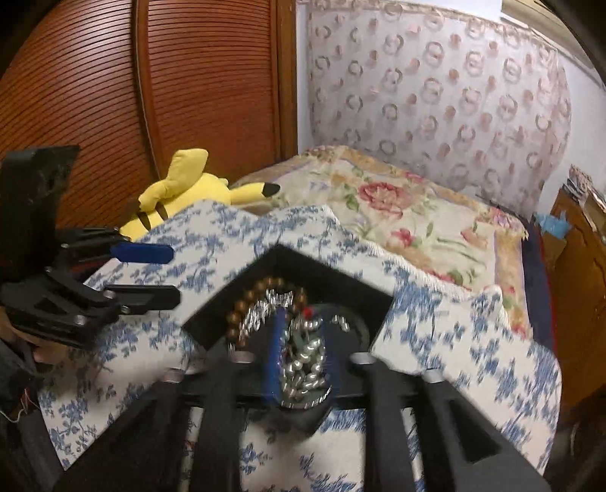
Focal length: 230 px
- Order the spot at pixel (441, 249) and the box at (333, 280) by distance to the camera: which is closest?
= box at (333, 280)
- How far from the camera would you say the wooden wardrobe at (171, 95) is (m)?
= 0.606
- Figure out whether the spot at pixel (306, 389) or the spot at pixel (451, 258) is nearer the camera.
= spot at pixel (306, 389)
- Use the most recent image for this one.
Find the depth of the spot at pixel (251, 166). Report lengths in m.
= 1.153
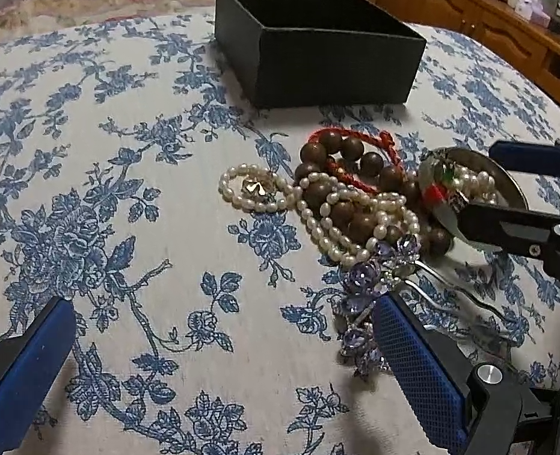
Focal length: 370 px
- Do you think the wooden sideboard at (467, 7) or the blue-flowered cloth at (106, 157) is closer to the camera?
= blue-flowered cloth
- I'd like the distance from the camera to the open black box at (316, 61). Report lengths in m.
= 0.215
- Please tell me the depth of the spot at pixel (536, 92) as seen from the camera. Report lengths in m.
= 0.381
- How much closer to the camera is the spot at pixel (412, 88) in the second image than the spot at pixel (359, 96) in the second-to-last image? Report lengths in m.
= 1.302
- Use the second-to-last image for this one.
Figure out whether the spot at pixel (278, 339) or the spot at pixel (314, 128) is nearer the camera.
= spot at pixel (278, 339)
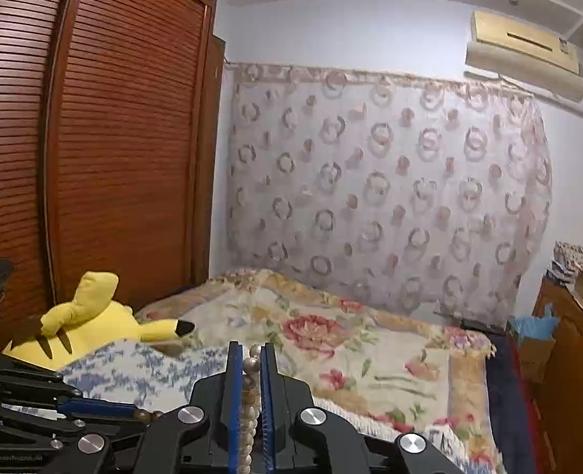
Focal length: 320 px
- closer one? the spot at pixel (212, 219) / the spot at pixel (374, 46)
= spot at pixel (374, 46)
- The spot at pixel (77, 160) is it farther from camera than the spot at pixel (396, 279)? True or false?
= false
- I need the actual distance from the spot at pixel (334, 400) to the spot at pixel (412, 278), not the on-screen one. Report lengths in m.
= 1.429
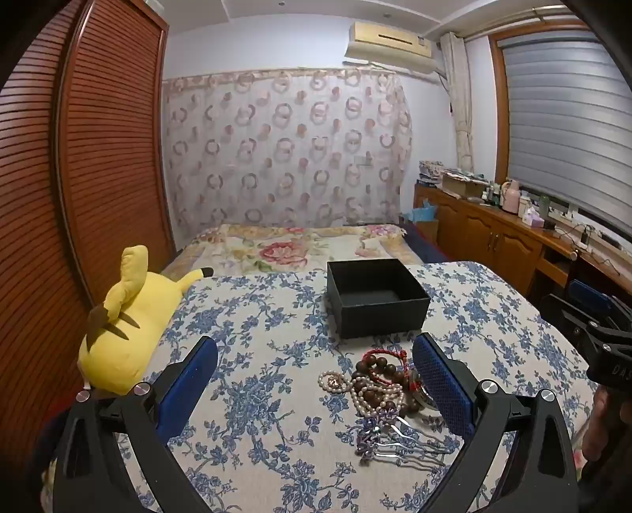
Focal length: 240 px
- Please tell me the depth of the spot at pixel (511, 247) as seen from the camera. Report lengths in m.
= 1.152
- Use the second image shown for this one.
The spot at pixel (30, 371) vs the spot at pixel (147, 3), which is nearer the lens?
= spot at pixel (30, 371)
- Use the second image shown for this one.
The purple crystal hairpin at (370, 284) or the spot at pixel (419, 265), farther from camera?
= spot at pixel (419, 265)
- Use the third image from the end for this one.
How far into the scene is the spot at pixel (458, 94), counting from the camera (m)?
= 0.310
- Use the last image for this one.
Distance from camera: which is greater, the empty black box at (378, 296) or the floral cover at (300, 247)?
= floral cover
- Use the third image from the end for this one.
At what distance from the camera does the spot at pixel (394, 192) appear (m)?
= 0.195
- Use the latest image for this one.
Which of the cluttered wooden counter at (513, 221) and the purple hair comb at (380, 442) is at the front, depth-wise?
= purple hair comb
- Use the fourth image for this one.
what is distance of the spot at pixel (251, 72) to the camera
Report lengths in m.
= 1.573
